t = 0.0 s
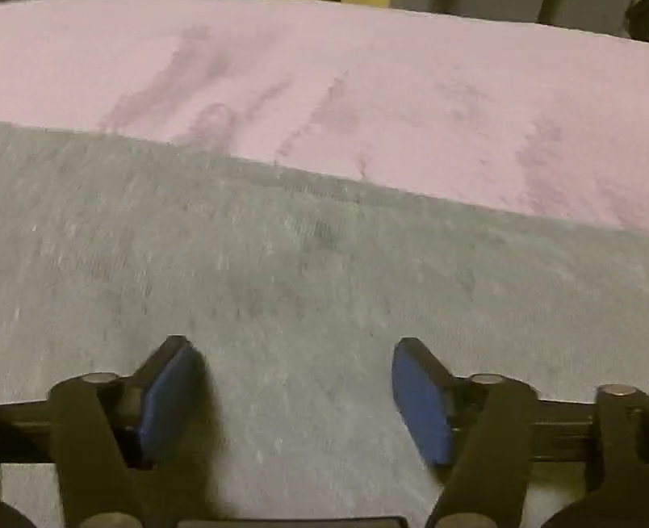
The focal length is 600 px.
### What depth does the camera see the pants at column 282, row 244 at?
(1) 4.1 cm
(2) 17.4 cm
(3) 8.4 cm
2

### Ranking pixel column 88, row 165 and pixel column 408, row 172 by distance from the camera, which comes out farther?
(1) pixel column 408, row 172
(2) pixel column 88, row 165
1

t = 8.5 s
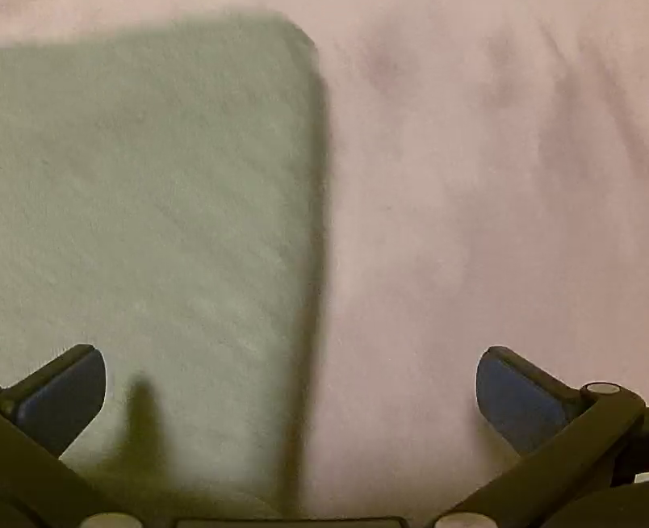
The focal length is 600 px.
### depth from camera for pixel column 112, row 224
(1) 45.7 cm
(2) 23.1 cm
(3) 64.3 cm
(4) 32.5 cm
2

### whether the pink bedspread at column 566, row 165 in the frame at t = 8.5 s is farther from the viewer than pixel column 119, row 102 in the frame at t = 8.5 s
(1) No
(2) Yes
2

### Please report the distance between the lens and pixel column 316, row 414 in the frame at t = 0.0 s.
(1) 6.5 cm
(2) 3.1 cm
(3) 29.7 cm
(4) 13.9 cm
4

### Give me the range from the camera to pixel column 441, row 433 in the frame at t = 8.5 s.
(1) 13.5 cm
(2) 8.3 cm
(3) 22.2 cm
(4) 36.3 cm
3

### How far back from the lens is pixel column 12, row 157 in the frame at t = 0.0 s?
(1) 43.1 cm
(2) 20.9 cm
2

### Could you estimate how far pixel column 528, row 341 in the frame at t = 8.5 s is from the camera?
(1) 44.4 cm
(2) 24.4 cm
2

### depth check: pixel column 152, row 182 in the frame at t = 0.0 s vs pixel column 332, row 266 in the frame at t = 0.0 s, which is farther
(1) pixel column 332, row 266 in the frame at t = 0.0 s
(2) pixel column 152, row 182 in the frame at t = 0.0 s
2

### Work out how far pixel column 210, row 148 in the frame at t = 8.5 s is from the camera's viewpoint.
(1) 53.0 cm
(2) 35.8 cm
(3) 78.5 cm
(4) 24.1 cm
4

